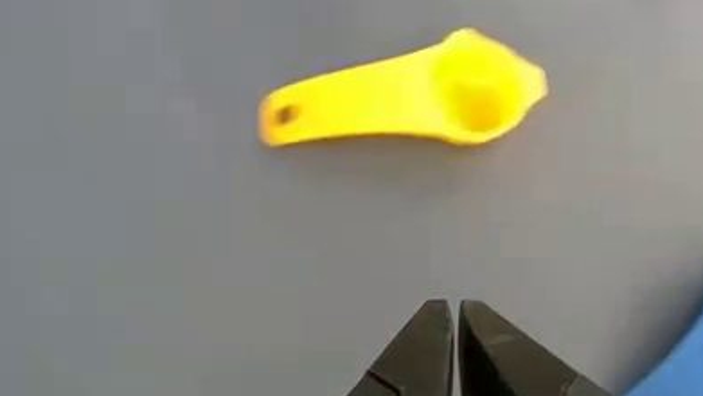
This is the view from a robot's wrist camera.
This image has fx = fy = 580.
Question: How far does the point at (477, 209) lie from the point of view of this shot?
A) 173 mm
B) 282 mm
Answer: B

Question: From the camera, how far is the point at (31, 225)?
A) 283 mm
B) 403 mm
C) 574 mm
Answer: A

Question: Please report the distance between the lens and the point at (128, 153).
A) 162 mm
B) 978 mm
C) 537 mm
D) 295 mm
Answer: D

Question: What's the z-distance of the point at (437, 283) from the camera?
A) 270 mm
B) 485 mm
Answer: A

Question: Give the depth of the point at (551, 236) relative to the camera.
A) 100 mm
B) 277 mm
C) 166 mm
D) 60 mm
Answer: B

Question: The point at (624, 206) is how far from the camera?
A) 281 mm
B) 98 mm
C) 166 mm
Answer: A

